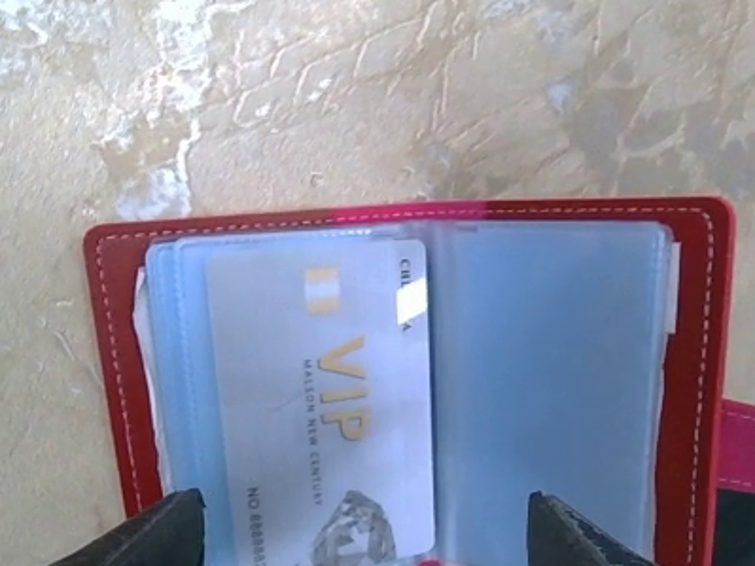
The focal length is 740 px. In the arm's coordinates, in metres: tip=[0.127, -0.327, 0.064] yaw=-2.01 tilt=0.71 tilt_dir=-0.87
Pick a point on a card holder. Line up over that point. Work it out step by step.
Card holder: at (549, 318)
Spot straight below the gripper: (316, 455)
Error right in the picture ≈ 0.039 m
Error up in the picture ≈ 0.036 m
Picture right, in the arm's axes = (cos(yaw), sin(yaw)) = (cos(-2.01), sin(-2.01)) = (-0.425, -0.905)
Picture up, in the arm's axes = (-sin(yaw), cos(yaw)) = (0.905, -0.425)
Move = error right · picture right + error up · picture up = 0.039 · (-0.425, -0.905) + 0.036 · (0.905, -0.425) = (0.016, -0.051) m
Target = tip + move = (0.127, -0.327) + (0.016, -0.051) = (0.143, -0.378) m
Length of the move = √(0.016² + (-0.051)²) = 0.053 m
Lined up before the move (within 0.02 m)? 0.053 ≥ 0.02, so no
